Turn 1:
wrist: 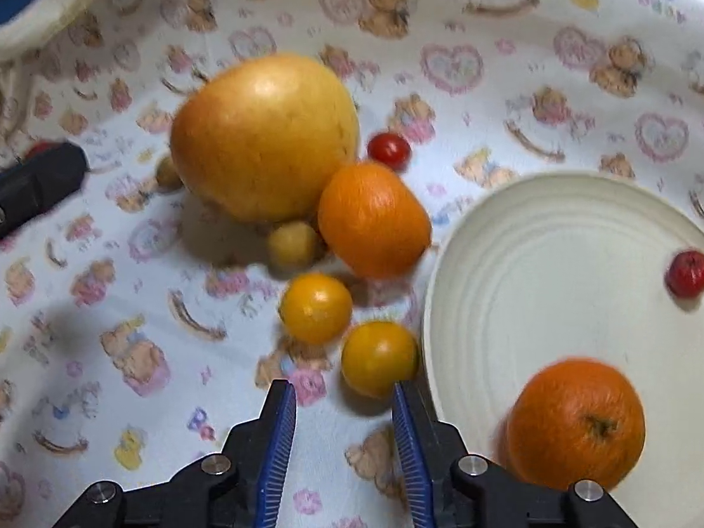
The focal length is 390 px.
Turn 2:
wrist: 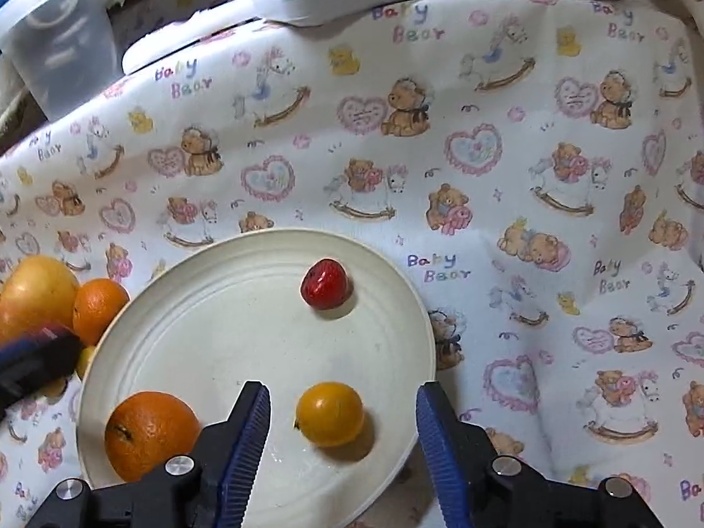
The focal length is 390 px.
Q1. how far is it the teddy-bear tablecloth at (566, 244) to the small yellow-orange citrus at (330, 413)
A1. Around 18.0 centimeters, point to point.

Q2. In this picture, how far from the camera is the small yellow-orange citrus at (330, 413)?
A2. Roughly 14.7 centimeters.

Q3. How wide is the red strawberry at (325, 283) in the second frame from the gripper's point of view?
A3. The red strawberry at (325, 283) in the second frame: about 2.8 centimeters.

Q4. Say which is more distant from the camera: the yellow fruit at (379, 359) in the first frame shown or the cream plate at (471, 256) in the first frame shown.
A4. The cream plate, it's more distant.

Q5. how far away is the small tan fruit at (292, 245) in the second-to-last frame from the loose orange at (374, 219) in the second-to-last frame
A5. They're about 4.1 centimeters apart.

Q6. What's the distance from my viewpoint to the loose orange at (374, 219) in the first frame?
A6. About 14.6 centimeters from the camera.

